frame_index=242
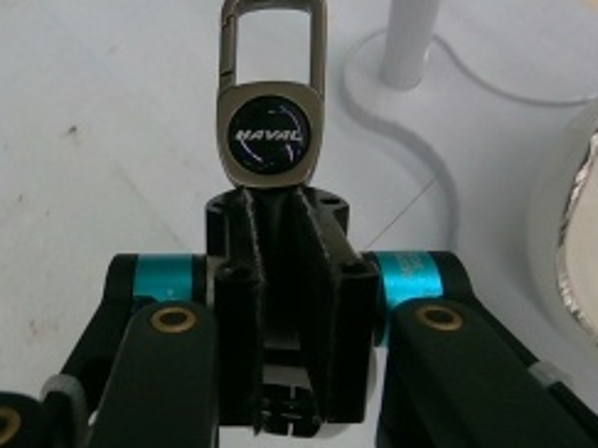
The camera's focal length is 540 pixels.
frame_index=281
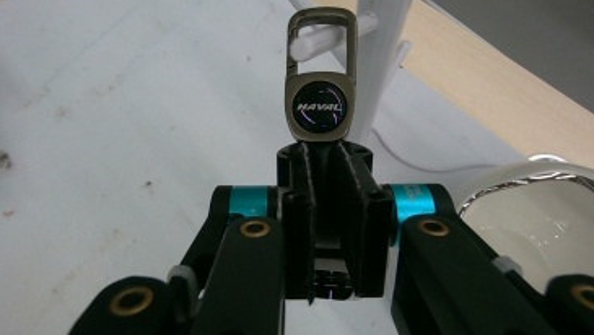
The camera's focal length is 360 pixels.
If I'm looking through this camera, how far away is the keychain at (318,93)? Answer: About 0.118 m.
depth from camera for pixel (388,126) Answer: About 0.314 m.
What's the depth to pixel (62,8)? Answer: About 0.383 m.
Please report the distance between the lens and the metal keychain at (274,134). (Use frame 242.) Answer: About 0.122 m.
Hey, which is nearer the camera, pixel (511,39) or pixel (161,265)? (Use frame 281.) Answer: Pixel (161,265).
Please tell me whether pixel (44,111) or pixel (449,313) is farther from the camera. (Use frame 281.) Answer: Pixel (44,111).
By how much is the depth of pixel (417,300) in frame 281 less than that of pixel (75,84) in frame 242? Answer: 0.237 m.
